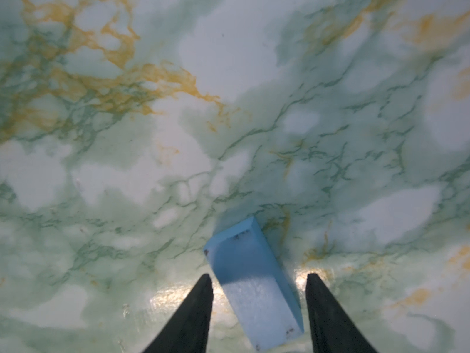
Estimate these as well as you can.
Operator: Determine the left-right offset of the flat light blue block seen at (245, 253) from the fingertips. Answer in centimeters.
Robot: Close to 0.5 centimetres to the left.
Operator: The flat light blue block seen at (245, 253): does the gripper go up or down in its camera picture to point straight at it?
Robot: Head up to aim at the flat light blue block seen at (245, 253).
